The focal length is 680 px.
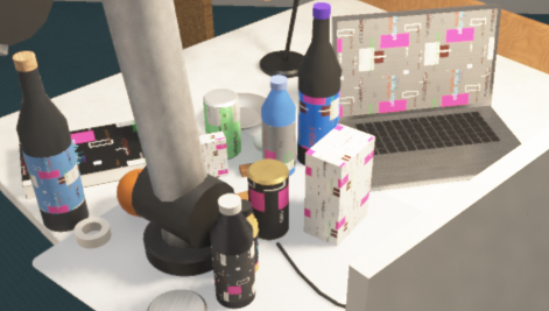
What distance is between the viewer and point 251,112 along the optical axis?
1.436m

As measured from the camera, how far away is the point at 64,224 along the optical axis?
1.128 meters

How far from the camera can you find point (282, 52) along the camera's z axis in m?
1.630

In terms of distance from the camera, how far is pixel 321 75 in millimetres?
1168

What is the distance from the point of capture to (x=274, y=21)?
5.971 ft

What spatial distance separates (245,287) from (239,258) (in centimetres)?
6.0

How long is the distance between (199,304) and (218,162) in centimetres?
34.7

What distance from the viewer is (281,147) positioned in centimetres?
121.2

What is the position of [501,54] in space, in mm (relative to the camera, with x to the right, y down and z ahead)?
(544, -242, 1643)

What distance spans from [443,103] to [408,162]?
8.41 inches

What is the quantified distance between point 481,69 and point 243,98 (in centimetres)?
49.7

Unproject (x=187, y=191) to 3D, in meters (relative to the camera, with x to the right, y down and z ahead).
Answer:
(-0.126, 0.052, 0.983)

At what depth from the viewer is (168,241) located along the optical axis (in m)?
1.051

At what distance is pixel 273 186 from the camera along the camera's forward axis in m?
1.045
